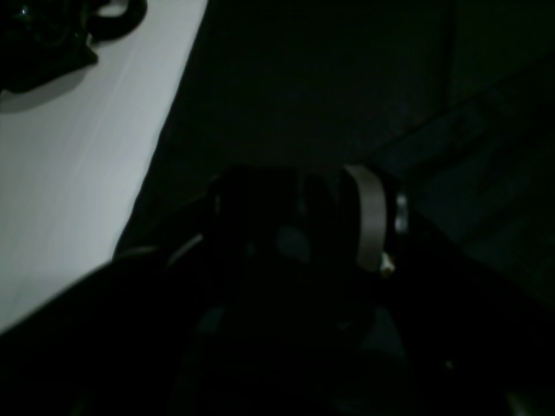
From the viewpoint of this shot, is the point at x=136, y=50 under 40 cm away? yes
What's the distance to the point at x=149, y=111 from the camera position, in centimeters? 28.8
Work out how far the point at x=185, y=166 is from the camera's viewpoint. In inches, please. 10.1
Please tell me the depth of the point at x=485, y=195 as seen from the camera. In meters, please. 0.191
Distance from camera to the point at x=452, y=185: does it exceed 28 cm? no
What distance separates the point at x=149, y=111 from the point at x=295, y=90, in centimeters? 13.2
